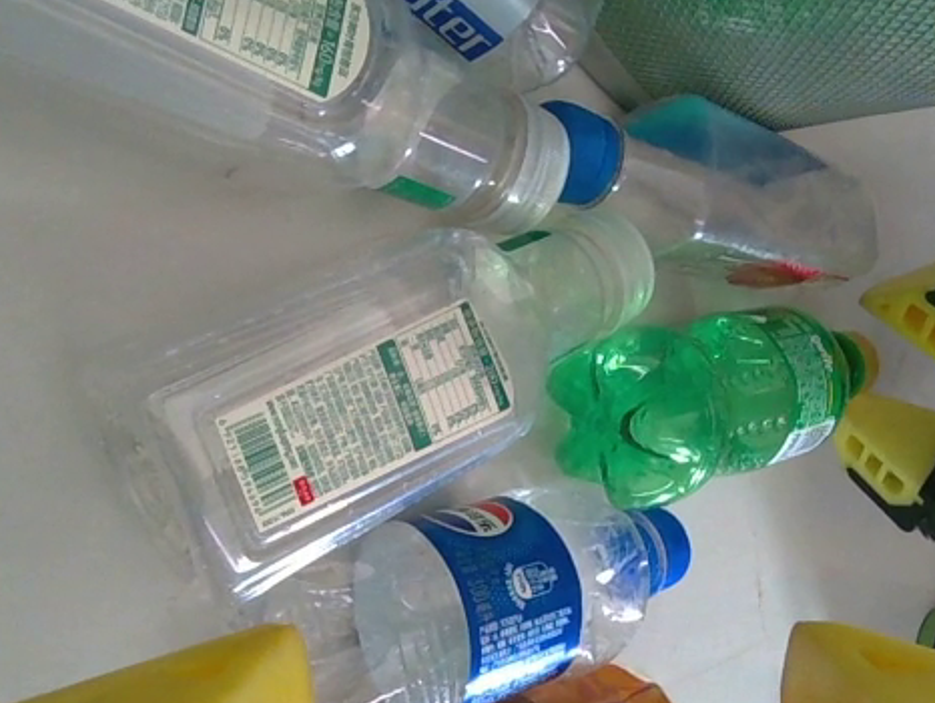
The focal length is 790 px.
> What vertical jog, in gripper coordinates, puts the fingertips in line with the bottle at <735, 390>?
down: 49 mm
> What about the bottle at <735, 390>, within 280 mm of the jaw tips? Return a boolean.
true
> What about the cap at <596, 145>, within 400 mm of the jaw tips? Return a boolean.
true
